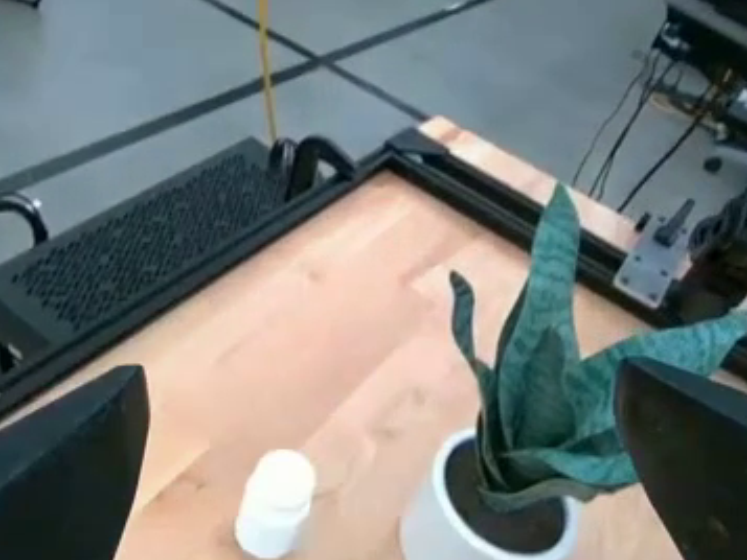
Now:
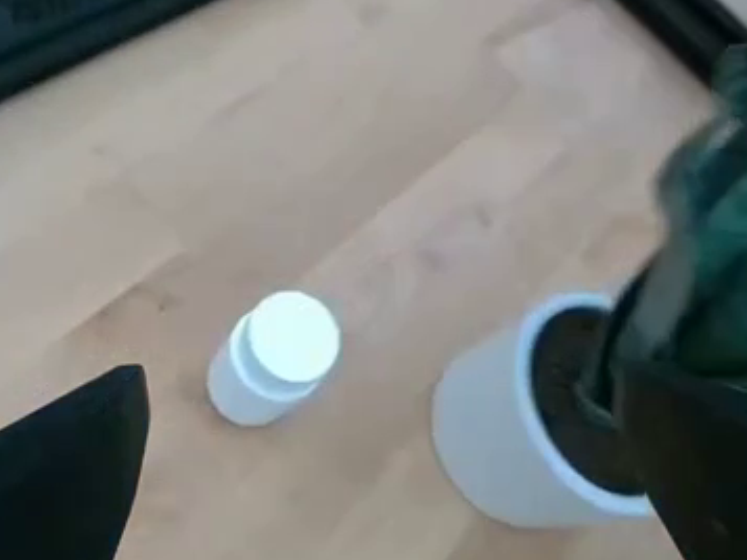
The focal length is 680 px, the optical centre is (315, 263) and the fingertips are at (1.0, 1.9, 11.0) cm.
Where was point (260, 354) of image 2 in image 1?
[261, 495]
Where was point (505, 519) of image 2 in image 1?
out of view
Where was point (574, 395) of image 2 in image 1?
[480, 494]
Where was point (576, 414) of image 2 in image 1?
[483, 507]
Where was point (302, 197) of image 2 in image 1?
[284, 403]
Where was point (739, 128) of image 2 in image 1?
[514, 305]
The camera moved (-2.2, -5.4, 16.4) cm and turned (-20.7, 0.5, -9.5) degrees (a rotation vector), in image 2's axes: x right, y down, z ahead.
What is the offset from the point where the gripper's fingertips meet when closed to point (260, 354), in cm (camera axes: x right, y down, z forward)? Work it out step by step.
Match in image 1: (261, 495)
Lens distortion: small
With the camera's turn undone = (261, 495) rotated by (20.7, -0.5, 9.5) degrees = (242, 230)
Shift in y = 230 − 354 = -124 px
Pixels from centre = 230 − 263 = -33 px
Depth = (focal length × move down − pixels from centre × move ahead) ÷ shift = (680 × (-5.4) − (-33) × 16.4) ÷ (-124) = (-3672 − (-541.2)) ÷ (-124) = -3130.8 ÷ (-124) = 25.2 cm
Right of the camera = (x − centre x) × depth ÷ focal length = (260 − 315) × 25.2 ÷ 680 = -2.0 cm
Down from the camera = (y − centre y) × depth ÷ focal length = (354 − 263) × 25.2 ÷ 680 = 3.4 cm
From the fingertips = (right, down, depth) − fingertips = (-2.0, 3.4, 25.2) − (1.0, 1.9, 11.0) = (-3.0, 1.5, 14.2) cm
Would closing now pinch that exact spot? no
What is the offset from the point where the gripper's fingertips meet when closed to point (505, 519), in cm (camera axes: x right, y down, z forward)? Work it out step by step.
Match in image 1: out of view, so can't triangulate
Depth by eye ≈ 31.7 cm
Right of the camera = (x − centre x) × depth ÷ focal length = (505 − 315) × 31.7 ÷ 680 = 8.9 cm
Down from the camera = (y − centre y) × depth ÷ focal length = (519 − 263) × 31.7 ÷ 680 = 11.9 cm
From the fingertips = (right, down, depth) − fingertips = (8.9, 11.9, 31.7) − (1.0, 1.9, 11.0) = (7.9, 10.0, 20.7) cm
Would closing now pinch that exact spot? no
